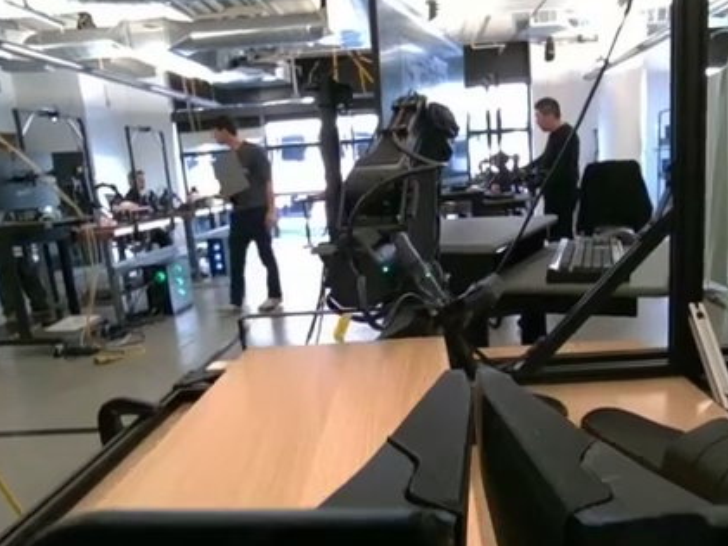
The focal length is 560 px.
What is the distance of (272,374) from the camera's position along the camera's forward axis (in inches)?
19.13

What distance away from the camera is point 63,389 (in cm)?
332.7

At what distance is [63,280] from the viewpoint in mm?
4355

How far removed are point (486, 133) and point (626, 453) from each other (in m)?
4.579

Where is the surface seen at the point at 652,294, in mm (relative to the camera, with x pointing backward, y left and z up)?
(-960, -518, -39)

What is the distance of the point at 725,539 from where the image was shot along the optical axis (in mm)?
33

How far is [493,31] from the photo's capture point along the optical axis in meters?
4.638

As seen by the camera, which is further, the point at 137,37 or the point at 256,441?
the point at 137,37

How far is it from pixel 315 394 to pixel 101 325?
4177 millimetres

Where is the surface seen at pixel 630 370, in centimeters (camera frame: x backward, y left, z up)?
(-76.1, -37.8, -13.9)

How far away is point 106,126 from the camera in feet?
17.043

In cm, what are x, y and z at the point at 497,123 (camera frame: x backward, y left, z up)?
(-478.2, -115.2, 128.7)

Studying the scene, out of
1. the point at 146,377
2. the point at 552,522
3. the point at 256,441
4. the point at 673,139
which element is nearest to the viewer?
the point at 552,522

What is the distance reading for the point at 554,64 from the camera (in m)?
4.715

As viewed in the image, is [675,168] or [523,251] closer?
[675,168]

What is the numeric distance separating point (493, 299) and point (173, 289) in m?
4.446

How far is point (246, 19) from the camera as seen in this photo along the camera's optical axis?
4.771 metres

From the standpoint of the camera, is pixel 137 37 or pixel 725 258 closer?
pixel 725 258

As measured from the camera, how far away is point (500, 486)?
8.1 cm

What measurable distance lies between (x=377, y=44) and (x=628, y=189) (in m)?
2.658

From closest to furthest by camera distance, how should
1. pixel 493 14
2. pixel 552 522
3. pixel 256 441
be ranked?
pixel 552 522 < pixel 256 441 < pixel 493 14

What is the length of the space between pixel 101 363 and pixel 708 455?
3878mm

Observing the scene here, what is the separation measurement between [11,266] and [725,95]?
4.973 m
